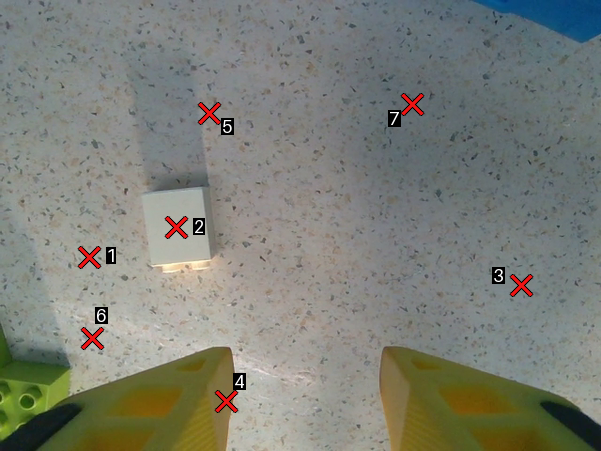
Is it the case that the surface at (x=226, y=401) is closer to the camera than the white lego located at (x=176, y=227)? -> yes
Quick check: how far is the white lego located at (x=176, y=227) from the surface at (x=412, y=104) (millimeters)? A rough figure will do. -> around 142 millimeters
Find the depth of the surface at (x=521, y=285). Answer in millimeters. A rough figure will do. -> around 212 millimeters
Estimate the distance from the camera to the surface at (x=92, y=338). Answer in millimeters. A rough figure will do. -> around 208 millimeters
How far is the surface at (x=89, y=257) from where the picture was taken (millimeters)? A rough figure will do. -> around 203 millimeters
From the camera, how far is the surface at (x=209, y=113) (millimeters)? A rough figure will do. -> around 197 millimeters
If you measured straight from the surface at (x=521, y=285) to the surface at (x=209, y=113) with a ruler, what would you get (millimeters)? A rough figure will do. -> around 201 millimeters
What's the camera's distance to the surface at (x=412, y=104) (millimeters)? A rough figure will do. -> around 199 millimeters
